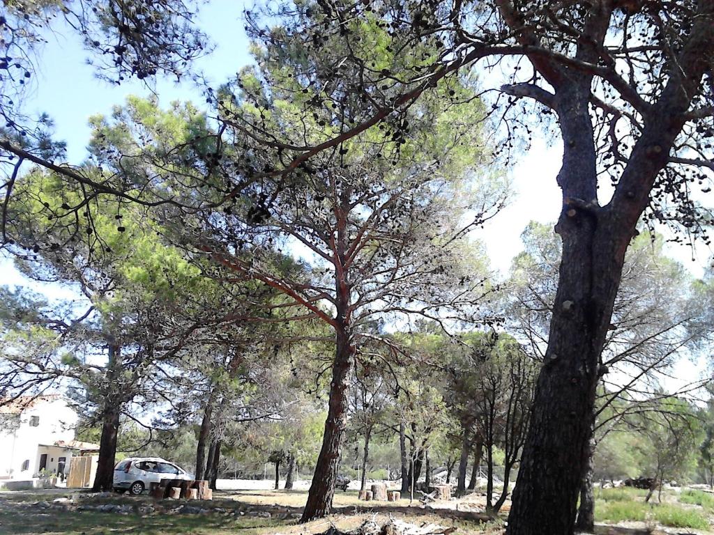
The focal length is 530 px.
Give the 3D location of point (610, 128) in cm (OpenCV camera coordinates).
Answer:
(233, -128, 491)

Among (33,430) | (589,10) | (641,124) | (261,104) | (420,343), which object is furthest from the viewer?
(33,430)

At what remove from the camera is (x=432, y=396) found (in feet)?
52.7

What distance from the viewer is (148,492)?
1549 centimetres

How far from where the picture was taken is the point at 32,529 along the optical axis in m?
7.35

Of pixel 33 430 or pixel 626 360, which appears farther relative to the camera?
pixel 33 430

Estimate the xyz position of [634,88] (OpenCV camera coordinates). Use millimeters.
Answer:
(2238, -1446, 4309)

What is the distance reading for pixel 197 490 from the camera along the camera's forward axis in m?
13.7

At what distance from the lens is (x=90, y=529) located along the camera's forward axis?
7.42m

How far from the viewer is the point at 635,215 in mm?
3494

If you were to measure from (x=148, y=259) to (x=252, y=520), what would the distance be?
4870 mm

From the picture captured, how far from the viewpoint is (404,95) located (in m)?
3.73

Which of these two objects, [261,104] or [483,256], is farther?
[483,256]

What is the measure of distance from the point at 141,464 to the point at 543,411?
16.1 meters

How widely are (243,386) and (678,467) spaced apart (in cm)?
1807

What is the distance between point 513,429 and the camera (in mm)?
9320

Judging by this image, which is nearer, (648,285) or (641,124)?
(641,124)

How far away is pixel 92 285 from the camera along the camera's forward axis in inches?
429

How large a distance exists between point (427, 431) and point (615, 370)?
9093 millimetres

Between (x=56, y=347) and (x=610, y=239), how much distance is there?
10444mm

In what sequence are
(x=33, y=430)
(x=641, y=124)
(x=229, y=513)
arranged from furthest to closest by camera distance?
(x=33, y=430) > (x=229, y=513) > (x=641, y=124)

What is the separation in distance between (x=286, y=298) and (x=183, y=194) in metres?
3.41

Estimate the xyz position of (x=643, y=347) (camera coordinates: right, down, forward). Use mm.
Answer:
(6179, 1739, 11547)
